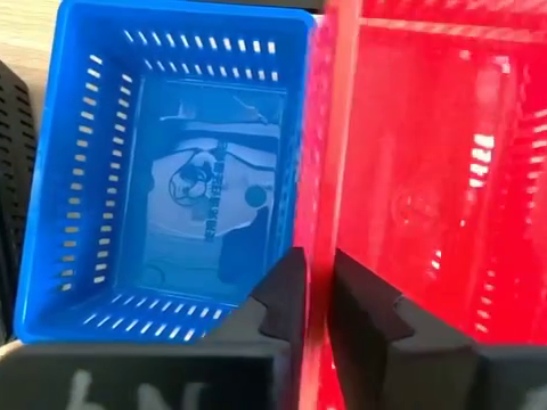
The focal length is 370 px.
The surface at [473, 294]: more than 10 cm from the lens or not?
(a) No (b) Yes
b
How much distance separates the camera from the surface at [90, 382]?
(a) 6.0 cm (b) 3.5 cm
b
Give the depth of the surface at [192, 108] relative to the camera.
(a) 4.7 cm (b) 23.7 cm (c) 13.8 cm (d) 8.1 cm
b
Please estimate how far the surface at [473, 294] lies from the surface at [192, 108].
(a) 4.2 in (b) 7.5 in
b
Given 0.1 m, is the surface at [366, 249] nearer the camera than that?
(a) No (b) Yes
a
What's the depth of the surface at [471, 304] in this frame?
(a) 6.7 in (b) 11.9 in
a
